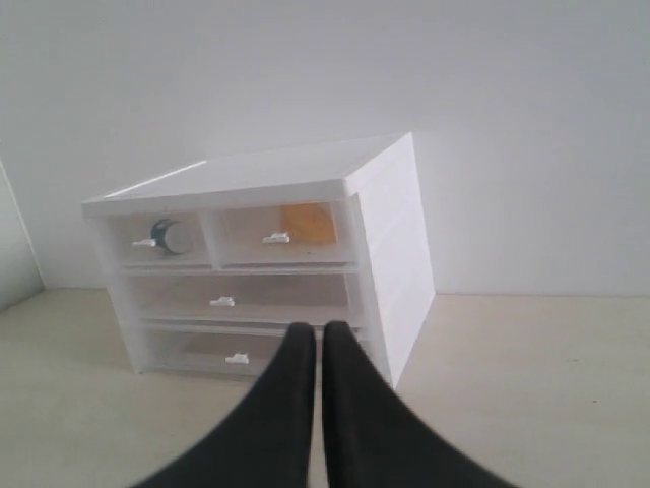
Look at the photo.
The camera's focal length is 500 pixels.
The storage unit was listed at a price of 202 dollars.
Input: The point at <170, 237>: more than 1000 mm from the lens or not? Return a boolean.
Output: False
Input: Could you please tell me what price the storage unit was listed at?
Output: It was listed at 202 dollars.
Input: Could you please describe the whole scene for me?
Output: A white storage unit with translucent drawers stands on a pale, light-toned surface in front of a plain white wall. Two smaller drawers sit side by side at the top, with two wide drawers below them, and items can be seen through the fronts of the top two. The dark fingers of a gripper reach in from the bottom of the view.
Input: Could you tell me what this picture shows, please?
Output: It shows a white unit with four translucent drawers on a pale surface against a white wall, with dark gripper fingers in the foreground.
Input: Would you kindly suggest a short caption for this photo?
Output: A gripper faces a small white drawer unit with see-through fronts.
